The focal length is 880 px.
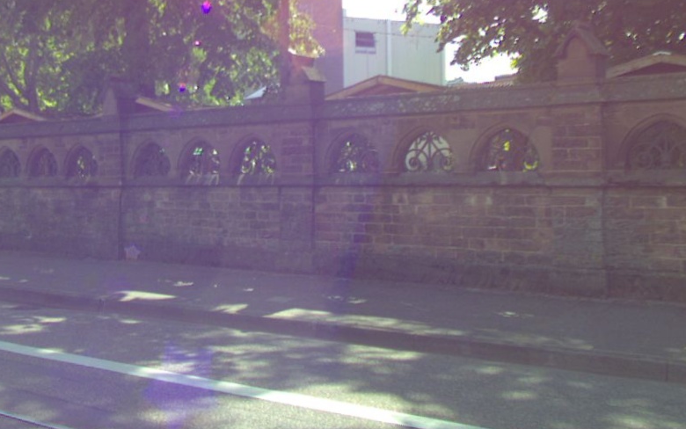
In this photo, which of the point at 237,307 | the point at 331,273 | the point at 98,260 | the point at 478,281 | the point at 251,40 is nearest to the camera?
the point at 237,307

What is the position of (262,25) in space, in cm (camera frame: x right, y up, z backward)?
(-207, 476, -2260)

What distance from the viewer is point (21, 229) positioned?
14.6 metres

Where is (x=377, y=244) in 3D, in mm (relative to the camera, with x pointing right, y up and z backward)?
(384, -355, -11324)

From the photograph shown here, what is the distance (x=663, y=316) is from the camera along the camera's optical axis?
9081 millimetres

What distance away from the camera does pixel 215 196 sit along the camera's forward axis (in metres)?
12.5

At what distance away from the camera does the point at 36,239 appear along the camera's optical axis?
14.4 metres

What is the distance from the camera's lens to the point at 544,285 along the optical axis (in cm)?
1031

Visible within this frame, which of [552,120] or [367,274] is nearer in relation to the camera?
[552,120]

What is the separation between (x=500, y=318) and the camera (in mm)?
8987

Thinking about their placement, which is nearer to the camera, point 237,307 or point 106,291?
point 237,307

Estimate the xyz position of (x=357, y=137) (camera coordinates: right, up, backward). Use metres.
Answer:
(0.16, 0.97, -11.63)

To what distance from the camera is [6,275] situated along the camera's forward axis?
12530 millimetres

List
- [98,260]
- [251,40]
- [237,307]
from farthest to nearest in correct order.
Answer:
[251,40] → [98,260] → [237,307]

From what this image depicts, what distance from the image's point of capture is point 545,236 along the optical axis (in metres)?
10.4

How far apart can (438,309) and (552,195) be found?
1.91 meters

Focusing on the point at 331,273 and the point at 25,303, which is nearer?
the point at 25,303

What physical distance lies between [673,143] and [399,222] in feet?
9.92

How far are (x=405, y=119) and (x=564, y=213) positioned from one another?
6.97ft

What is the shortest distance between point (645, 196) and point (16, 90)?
3402cm

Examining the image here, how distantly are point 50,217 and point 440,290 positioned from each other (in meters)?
7.03

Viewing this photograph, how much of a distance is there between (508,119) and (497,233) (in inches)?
49.5

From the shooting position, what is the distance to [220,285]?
11.2 meters
